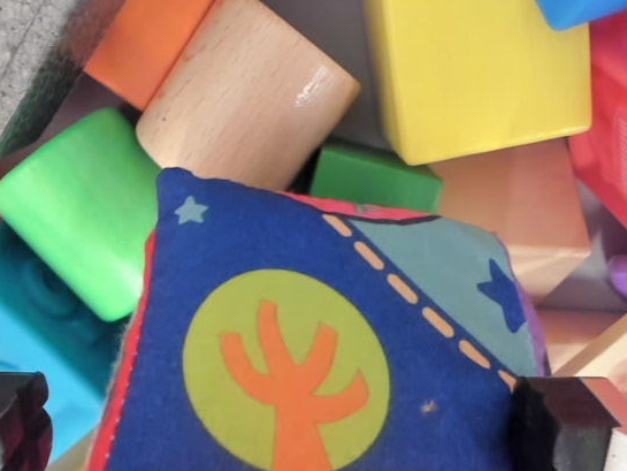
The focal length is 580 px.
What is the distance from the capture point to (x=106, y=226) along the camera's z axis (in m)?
0.145

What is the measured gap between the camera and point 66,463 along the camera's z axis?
0.625 feet

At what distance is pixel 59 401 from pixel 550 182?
0.474 ft

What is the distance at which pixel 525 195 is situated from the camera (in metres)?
0.169

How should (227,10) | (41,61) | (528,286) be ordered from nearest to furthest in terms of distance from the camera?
(41,61) → (227,10) → (528,286)

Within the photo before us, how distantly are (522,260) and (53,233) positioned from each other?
5.00 inches

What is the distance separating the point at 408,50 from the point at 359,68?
37 millimetres

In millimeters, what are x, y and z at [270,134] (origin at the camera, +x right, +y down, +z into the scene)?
(-11, -26, 148)

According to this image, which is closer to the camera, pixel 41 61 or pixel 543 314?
pixel 41 61

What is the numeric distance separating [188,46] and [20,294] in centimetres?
7.4

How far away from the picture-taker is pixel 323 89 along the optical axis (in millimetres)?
146

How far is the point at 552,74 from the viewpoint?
136 millimetres

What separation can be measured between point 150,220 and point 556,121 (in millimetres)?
102

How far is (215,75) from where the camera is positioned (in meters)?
0.144

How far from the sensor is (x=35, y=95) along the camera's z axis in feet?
0.428

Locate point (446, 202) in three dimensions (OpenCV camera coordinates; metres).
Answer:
(0.038, -0.010, 0.166)

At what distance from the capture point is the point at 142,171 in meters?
0.150

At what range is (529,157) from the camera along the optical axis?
0.172 metres

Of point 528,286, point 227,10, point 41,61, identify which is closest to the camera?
point 41,61

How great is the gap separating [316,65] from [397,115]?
23 mm

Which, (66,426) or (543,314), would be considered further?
(543,314)

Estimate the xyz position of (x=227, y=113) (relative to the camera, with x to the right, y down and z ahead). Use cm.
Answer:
(-2.1, -3.0, 14.5)

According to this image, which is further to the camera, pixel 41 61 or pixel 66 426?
pixel 66 426
